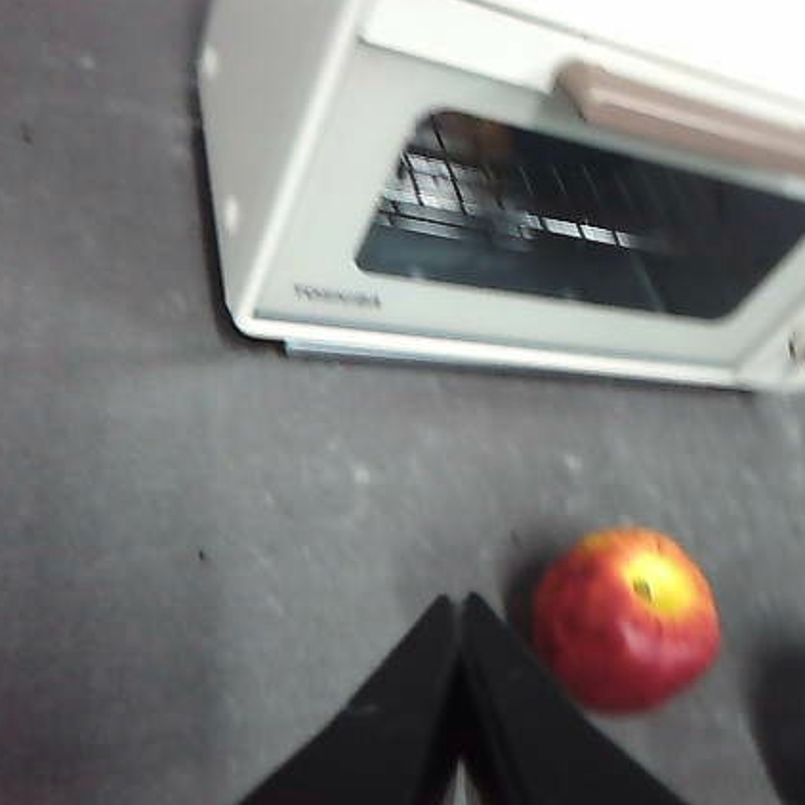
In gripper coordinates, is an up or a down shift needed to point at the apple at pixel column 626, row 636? down
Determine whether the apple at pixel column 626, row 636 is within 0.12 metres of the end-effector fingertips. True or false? false
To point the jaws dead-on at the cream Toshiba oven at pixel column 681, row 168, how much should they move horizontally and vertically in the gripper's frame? right by 0.095 metres, then up by 0.037 metres
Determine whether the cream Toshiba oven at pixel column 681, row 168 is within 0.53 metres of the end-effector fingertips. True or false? true
